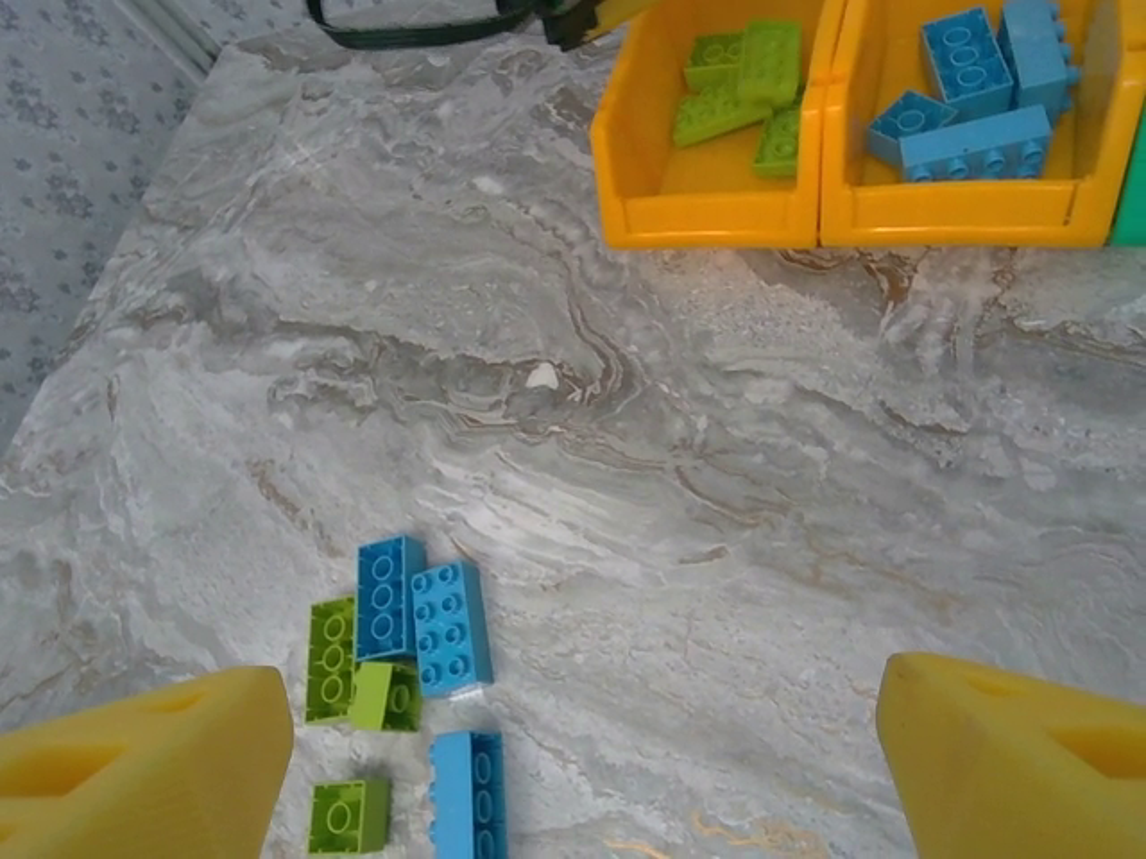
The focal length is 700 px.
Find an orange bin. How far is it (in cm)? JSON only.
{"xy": [745, 213], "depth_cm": 36.3}
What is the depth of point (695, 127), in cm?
43.4
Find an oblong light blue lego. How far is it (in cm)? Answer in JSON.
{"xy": [1005, 144], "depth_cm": 32.6}
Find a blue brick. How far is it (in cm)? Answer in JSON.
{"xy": [969, 76], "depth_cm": 36.2}
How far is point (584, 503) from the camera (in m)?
0.376
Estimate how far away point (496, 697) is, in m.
0.351
